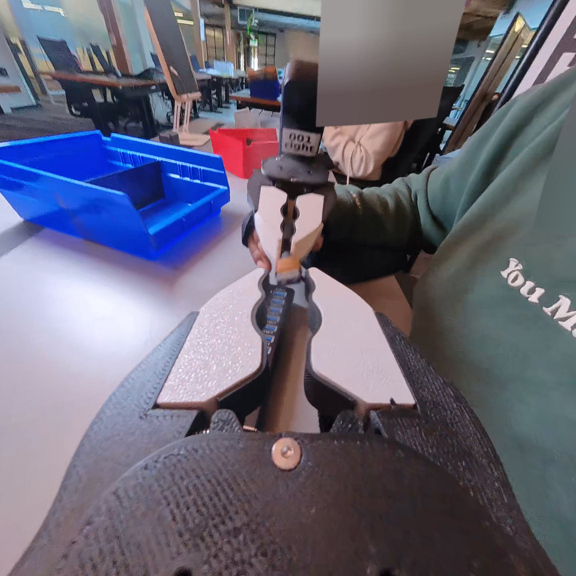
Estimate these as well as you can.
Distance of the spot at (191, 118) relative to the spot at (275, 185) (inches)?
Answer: ~225.1 inches
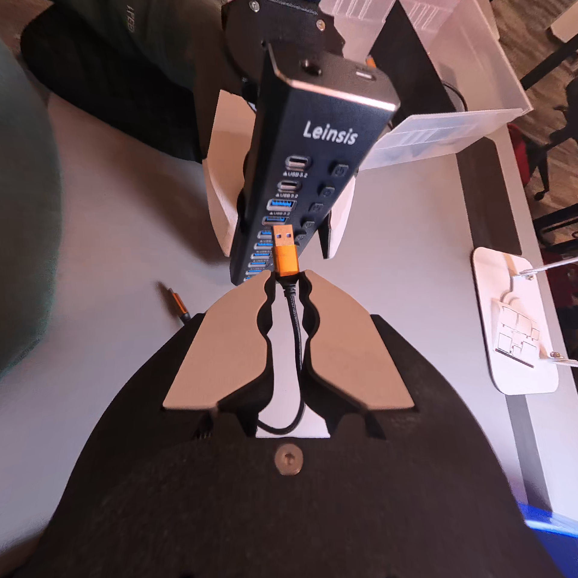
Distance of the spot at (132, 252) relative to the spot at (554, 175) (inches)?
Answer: ~143.3 inches
